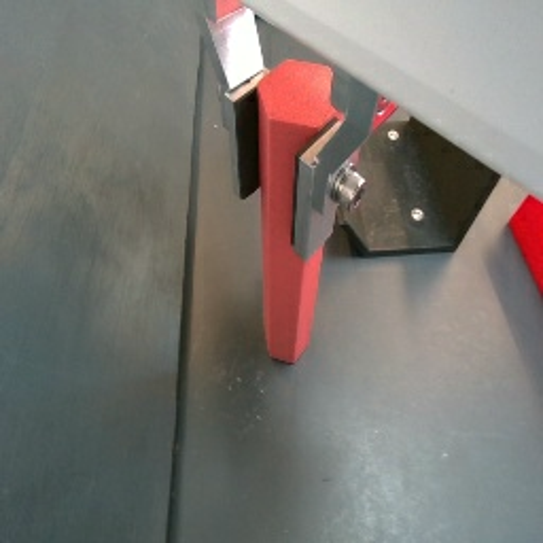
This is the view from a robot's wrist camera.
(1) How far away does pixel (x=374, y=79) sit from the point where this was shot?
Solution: 7.2 centimeters
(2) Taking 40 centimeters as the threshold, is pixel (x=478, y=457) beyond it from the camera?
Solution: No
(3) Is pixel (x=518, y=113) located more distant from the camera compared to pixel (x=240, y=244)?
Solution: No
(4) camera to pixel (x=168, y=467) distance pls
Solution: 19.6 centimeters
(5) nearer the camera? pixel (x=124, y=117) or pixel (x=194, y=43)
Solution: Pixel (x=124, y=117)
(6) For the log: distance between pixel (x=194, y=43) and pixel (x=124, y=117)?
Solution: 16.1 centimeters
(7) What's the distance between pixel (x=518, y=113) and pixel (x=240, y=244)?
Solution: 23.1 centimeters
